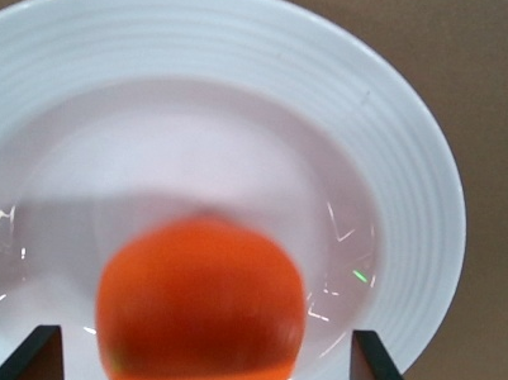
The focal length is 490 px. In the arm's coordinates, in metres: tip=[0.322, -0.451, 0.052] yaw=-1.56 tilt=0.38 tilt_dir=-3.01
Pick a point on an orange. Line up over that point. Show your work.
Orange: at (202, 312)
Spot straight below the gripper: (207, 354)
Offset right in the picture ≈ -0.002 m
Offset up in the picture ≈ 0.012 m
Picture right, in the arm's axes = (cos(yaw), sin(yaw)) = (cos(-1.56), sin(-1.56)) = (0.011, -1.000)
Picture up, in the arm's axes = (-sin(yaw), cos(yaw)) = (1.000, 0.011)
Move = offset right * picture right + offset up * picture up = -0.002 * (0.011, -1.000) + 0.012 * (1.000, 0.011) = (0.012, 0.002) m
New position = tip + move = (0.322, -0.451) + (0.012, 0.002) = (0.334, -0.449) m
Length of the move = sqrt(0.012^2 + 0.002^2) = 0.012 m
Lined up to begin with (within 0.02 m)? 0.012 < 0.02, so yes
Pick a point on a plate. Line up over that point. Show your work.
Plate: at (158, 27)
Spot straight below the gripper: (207, 354)
Offset right in the picture ≈ -0.010 m
Offset up in the picture ≈ 0.103 m
Picture right, in the arm's axes = (cos(yaw), sin(yaw)) = (cos(-1.56), sin(-1.56)) = (0.011, -1.000)
Picture up, in the arm's axes = (-sin(yaw), cos(yaw)) = (1.000, 0.011)
Move = offset right * picture right + offset up * picture up = -0.010 * (0.011, -1.000) + 0.103 * (1.000, 0.011) = (0.103, 0.011) m
New position = tip + move = (0.322, -0.451) + (0.103, 0.011) = (0.425, -0.440) m
Length of the move = sqrt(0.103^2 + 0.011^2) = 0.104 m
Lined up to begin with (within 0.02 m)? 0.104 >= 0.02, so no
